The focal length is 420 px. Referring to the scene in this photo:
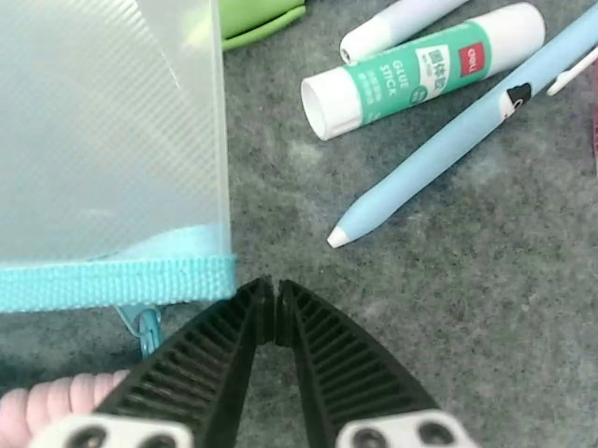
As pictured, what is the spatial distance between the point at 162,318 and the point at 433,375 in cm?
9.4

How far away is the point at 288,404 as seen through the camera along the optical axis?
14.0cm

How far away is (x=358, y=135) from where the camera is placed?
0.479ft

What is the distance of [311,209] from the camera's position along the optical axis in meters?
0.142

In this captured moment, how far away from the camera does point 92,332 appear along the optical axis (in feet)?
0.438

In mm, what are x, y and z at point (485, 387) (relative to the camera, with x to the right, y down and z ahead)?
(62, 58, 149)

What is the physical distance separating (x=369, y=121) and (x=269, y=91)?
36 mm

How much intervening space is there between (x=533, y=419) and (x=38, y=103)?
198mm

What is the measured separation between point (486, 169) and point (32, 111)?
0.154 metres

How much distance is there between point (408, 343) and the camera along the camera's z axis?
0.146m

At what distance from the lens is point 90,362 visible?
0.436ft

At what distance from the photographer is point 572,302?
0.156 m

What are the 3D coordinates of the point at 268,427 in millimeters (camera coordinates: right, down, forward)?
(-13, 67, 139)

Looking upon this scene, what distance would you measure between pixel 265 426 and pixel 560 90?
0.530 ft

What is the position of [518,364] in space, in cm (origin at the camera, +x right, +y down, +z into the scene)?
(7.5, 5.0, 15.1)

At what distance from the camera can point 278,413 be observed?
0.458 feet

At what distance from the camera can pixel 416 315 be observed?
14.7cm

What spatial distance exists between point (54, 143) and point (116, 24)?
4.4 cm
